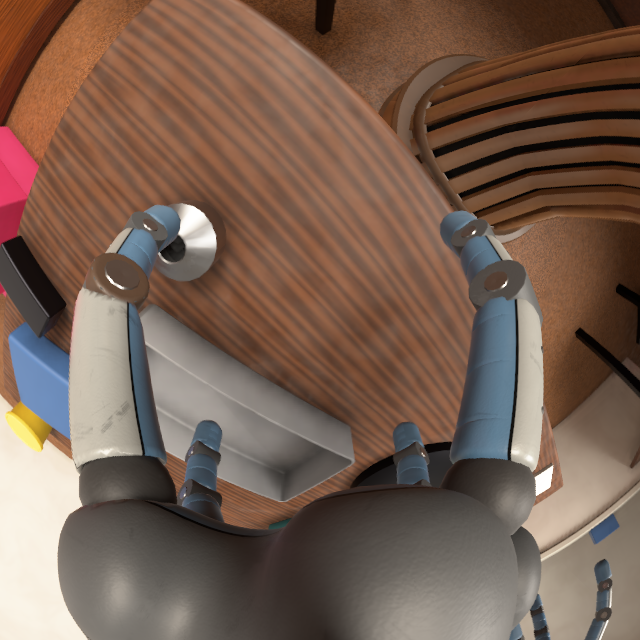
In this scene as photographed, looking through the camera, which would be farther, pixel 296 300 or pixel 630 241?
pixel 630 241

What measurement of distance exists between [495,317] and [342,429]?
0.313 m

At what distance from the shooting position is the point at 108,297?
6.3 centimetres

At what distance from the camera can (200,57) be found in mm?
160

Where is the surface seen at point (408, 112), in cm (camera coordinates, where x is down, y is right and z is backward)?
(-52.4, 22.4, -56.1)

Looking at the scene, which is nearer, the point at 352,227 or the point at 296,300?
the point at 352,227

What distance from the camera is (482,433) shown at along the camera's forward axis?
0.050 m

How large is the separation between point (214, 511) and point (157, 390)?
266mm

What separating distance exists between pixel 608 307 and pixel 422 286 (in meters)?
1.989

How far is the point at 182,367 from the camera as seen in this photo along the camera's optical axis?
243mm

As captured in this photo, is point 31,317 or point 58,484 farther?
point 58,484

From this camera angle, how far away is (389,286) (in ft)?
0.900

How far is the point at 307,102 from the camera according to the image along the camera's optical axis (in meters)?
0.191

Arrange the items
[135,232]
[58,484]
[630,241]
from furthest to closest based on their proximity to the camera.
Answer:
[58,484], [630,241], [135,232]

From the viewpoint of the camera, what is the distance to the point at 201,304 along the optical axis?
10.93 inches

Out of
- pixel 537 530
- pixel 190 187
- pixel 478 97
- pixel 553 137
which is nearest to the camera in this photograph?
pixel 190 187

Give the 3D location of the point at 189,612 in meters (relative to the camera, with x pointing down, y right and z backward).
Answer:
(0.045, -0.020, -0.023)

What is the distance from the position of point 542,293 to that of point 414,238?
4.406ft

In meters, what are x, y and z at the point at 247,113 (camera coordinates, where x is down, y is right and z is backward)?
(-0.177, -0.062, -0.193)

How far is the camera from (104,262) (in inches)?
2.67

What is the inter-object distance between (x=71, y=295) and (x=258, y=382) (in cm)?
27.1

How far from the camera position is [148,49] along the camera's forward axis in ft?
0.479
